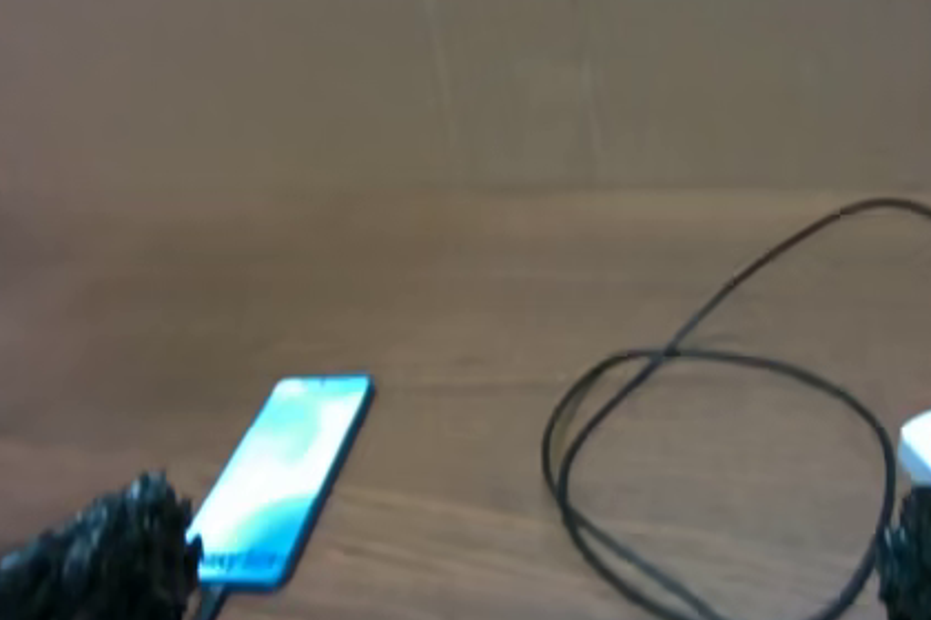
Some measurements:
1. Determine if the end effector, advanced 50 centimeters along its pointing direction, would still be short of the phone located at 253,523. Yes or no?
No
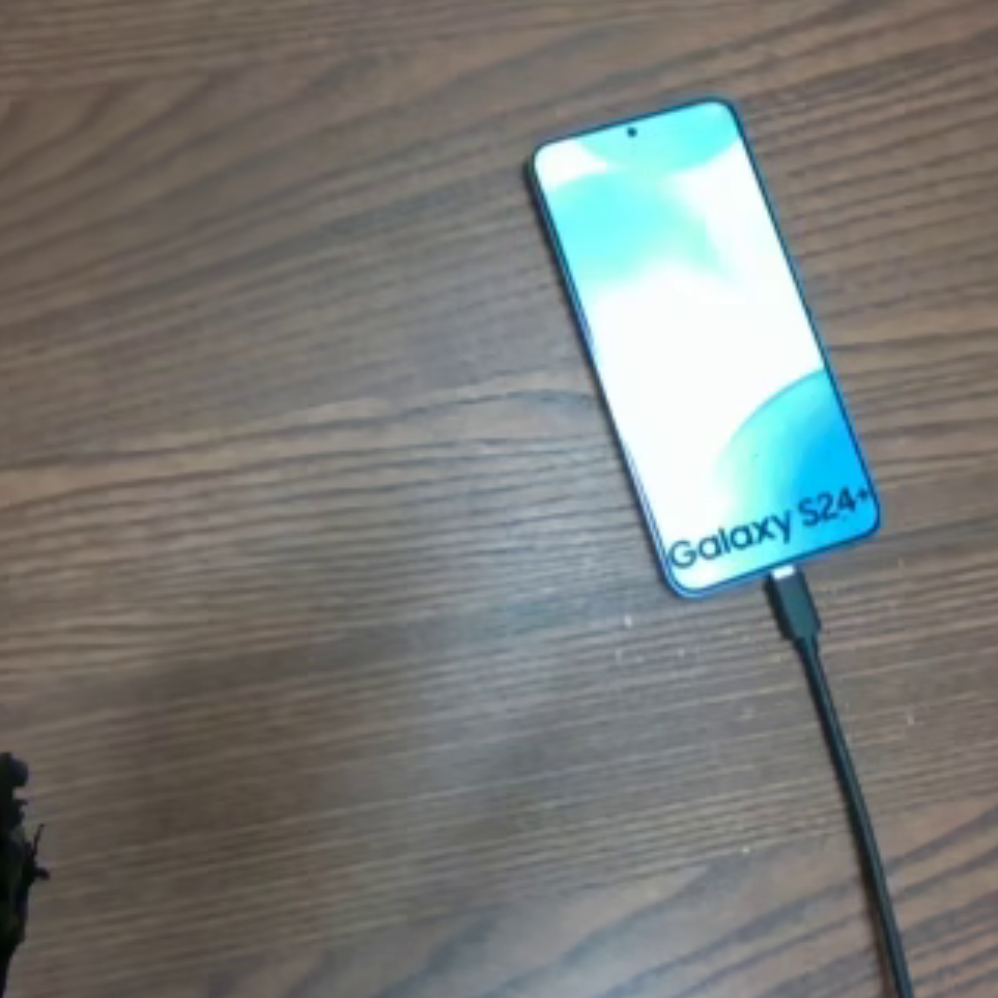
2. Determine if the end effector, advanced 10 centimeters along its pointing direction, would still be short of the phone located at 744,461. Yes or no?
Yes
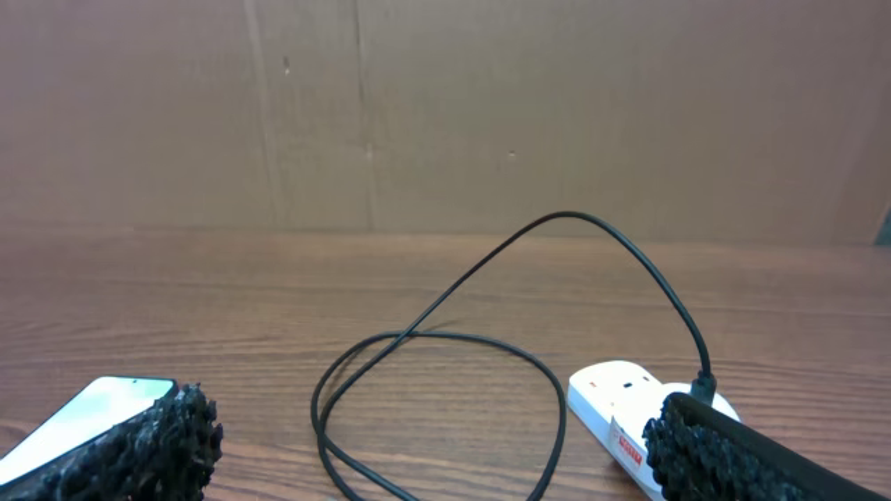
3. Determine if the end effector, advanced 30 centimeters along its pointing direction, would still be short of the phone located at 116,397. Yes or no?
No
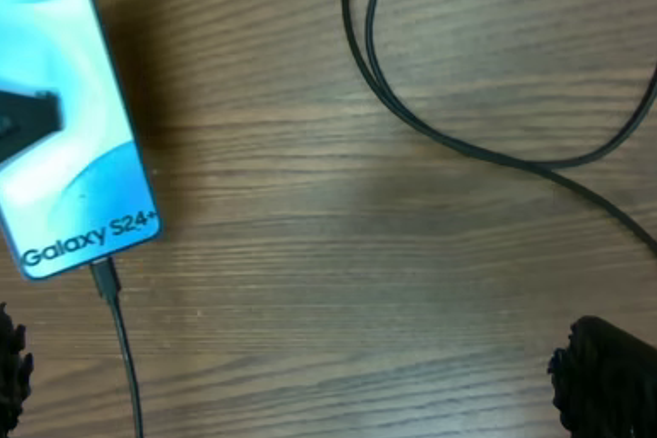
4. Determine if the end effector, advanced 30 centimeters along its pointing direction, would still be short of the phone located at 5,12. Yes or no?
No
